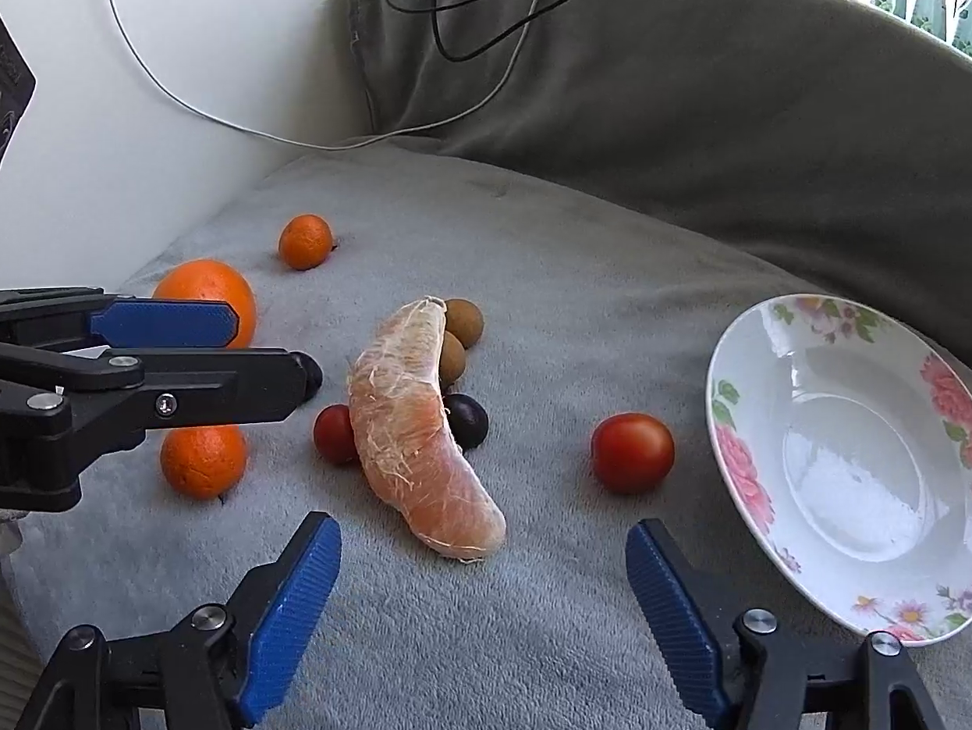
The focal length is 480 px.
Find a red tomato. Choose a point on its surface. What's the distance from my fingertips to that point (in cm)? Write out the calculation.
Where the fingertips would meet: pixel (482, 530), depth ≈ 12.9 cm
Red tomato: pixel (633, 449), depth ≈ 16.7 cm
Ahead = object depth − fingertip depth = 16.7 − 12.9 = 3.8 cm
Right of the fingertips ≈ 5.5 cm
Down from the fingertips ≈ -1.8 cm
Distance = √(ahead² + right² + down²) = √(3.8² + 5.5² + (-1.8)²) = 6.9 cm
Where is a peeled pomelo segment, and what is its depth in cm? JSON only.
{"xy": [417, 470], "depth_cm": 16.8}
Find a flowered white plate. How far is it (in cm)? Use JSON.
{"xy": [859, 459], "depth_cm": 17.1}
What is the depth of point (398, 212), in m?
0.324
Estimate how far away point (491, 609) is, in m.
0.152
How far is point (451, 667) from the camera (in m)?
0.140
